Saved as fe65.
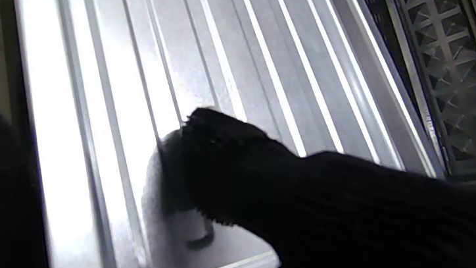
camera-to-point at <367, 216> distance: 65mm
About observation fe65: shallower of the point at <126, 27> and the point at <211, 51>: the point at <126, 27>
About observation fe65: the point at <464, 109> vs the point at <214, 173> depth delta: 212mm
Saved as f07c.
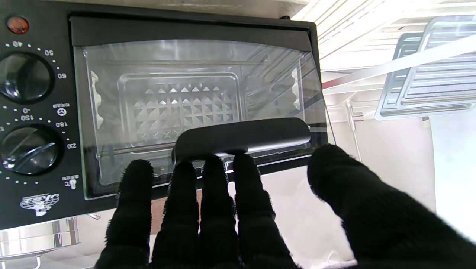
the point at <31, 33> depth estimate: 154mm
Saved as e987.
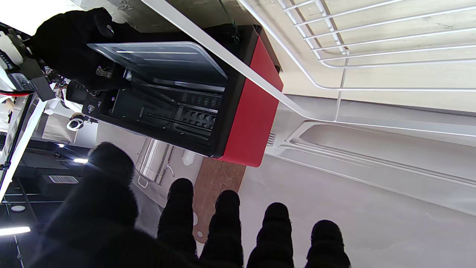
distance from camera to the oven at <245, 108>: 270mm
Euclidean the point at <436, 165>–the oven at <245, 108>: 388mm
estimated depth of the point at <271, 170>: 521mm
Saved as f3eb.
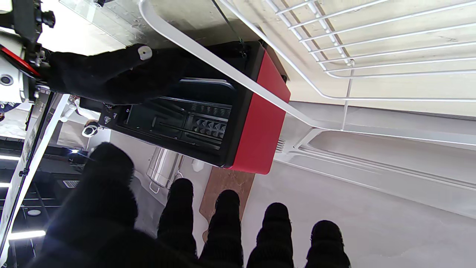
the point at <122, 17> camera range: 344mm
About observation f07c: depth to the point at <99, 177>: 179mm
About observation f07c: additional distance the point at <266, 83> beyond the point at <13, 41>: 89mm
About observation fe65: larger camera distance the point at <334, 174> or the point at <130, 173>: the point at <130, 173>
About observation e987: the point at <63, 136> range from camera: 3399mm
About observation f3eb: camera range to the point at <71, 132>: 3463mm
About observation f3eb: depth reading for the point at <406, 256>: 371mm
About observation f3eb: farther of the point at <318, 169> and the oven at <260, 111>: the point at <318, 169>
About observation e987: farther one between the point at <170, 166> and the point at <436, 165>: the point at <170, 166>
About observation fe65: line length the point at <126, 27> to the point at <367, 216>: 96mm
